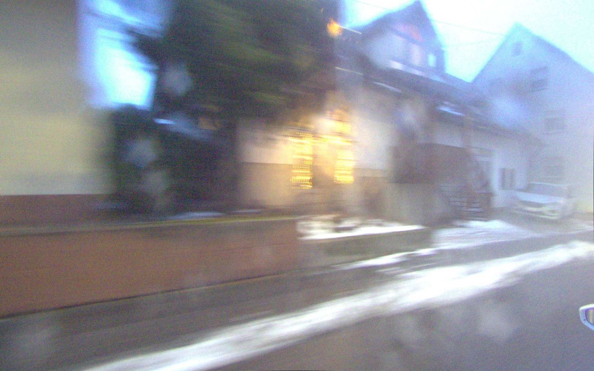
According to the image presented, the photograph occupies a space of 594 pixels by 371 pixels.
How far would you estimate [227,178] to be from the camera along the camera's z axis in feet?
17.6

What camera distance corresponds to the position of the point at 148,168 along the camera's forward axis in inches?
185

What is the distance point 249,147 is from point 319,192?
229 centimetres

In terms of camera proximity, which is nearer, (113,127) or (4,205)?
(4,205)

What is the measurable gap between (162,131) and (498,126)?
15396mm

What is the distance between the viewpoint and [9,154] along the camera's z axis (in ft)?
12.2

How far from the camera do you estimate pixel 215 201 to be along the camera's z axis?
5205 mm

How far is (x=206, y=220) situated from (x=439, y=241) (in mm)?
5772

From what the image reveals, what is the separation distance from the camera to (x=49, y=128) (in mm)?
3944

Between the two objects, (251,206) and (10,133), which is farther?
(251,206)

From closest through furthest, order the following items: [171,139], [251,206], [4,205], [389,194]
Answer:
1. [4,205]
2. [171,139]
3. [251,206]
4. [389,194]

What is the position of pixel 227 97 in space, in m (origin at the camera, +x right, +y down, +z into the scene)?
(-0.98, -1.19, 4.17)

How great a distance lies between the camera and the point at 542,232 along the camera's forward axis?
31.0ft

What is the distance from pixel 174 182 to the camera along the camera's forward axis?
5.04m

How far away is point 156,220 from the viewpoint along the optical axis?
3.88 meters

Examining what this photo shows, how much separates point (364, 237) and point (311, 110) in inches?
99.0

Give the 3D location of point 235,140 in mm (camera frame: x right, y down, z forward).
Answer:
(-1139, -807, 5430)

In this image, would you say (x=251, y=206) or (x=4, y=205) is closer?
(x=4, y=205)

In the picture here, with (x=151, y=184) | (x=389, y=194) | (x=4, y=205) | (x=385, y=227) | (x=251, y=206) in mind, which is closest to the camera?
(x=4, y=205)

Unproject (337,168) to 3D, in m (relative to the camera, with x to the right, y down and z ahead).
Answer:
(1.04, -0.49, 8.18)

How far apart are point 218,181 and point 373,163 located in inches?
228

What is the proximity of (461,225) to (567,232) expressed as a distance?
3599 millimetres

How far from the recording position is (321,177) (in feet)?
26.8
